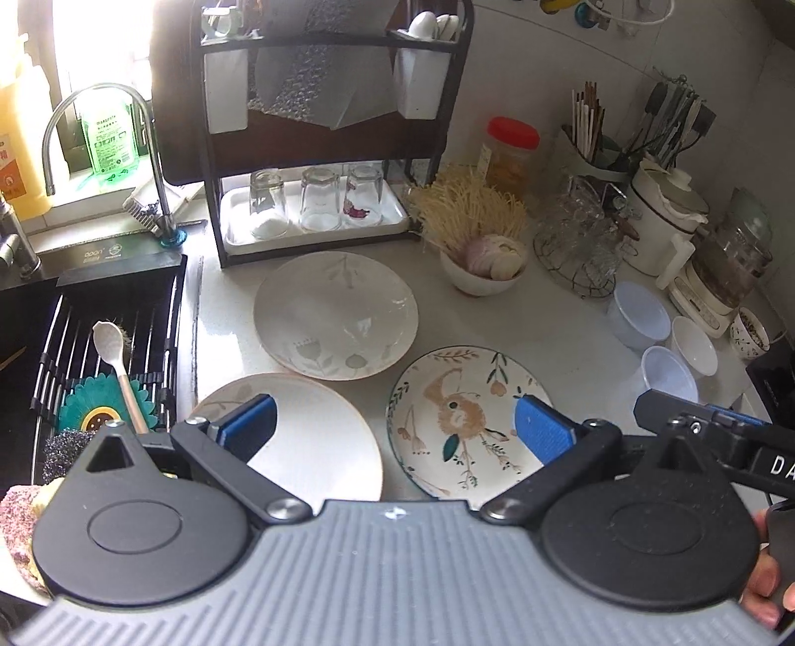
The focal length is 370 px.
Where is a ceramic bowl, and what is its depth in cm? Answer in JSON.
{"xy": [470, 283], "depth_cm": 44.4}
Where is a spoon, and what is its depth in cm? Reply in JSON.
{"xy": [109, 339], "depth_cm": 39.7}
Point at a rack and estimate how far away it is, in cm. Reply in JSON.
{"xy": [272, 142], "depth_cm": 43.3}
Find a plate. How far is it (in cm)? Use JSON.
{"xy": [453, 440], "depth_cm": 35.2}
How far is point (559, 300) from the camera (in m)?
0.527
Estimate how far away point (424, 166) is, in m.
0.535
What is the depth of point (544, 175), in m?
0.614
